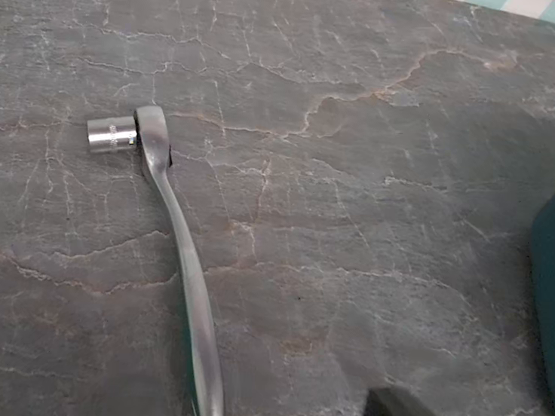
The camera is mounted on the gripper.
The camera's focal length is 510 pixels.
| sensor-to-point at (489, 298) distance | 29.1 centimeters |
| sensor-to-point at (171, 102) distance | 29.4 centimeters |
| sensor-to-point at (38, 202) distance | 23.0 centimeters |
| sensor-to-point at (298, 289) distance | 25.7 centimeters |
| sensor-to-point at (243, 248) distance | 25.8 centimeters |
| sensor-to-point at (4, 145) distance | 24.0 centimeters |
